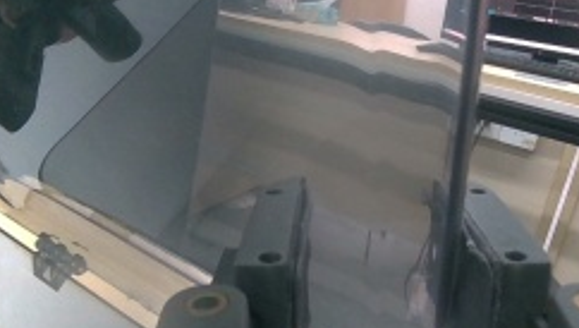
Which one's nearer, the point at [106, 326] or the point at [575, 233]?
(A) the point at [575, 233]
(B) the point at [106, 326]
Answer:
B
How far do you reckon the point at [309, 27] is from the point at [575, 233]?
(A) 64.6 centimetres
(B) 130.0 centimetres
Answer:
B
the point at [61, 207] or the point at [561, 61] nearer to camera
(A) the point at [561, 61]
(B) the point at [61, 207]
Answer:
B
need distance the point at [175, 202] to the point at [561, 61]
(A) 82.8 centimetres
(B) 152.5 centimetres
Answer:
B
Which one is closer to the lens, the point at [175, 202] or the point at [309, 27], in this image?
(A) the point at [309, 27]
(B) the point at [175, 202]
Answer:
A
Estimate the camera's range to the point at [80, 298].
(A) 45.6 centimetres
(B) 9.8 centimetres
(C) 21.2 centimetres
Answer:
C
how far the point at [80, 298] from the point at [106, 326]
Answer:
1.7 centimetres
